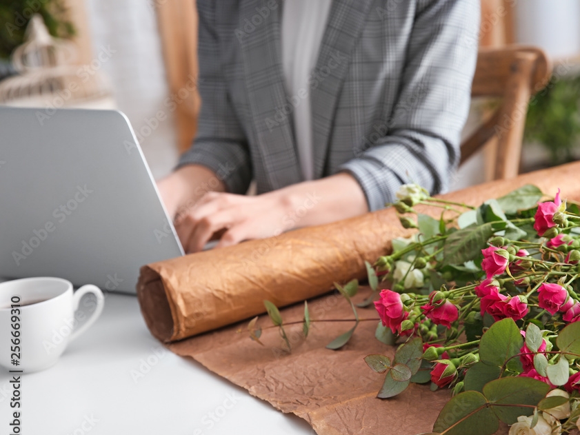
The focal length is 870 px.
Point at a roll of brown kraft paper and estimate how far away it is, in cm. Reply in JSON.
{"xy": [347, 249], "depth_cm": 94.6}
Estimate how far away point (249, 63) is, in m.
1.334
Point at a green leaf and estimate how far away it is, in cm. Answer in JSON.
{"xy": [466, 417], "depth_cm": 71.5}
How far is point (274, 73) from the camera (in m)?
1.320
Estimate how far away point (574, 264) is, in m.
0.778
